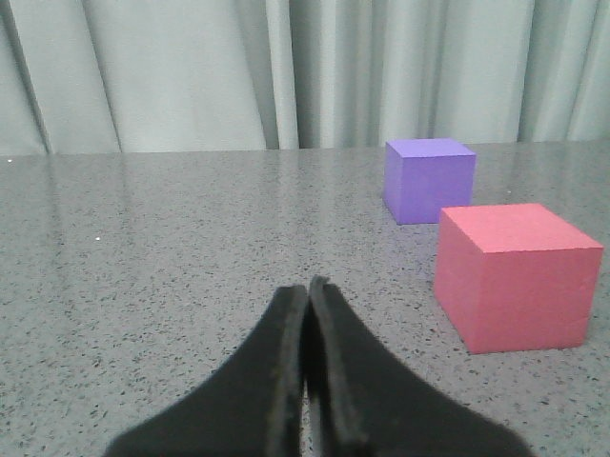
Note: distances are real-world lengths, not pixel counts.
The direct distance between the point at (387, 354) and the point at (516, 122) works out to 64.9 cm.
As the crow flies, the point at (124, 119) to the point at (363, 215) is 38.4 cm.
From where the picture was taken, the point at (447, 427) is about 6.1 cm away.
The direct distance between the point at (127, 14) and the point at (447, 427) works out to 63.2 cm.
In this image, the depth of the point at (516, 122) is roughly 65.3 cm.
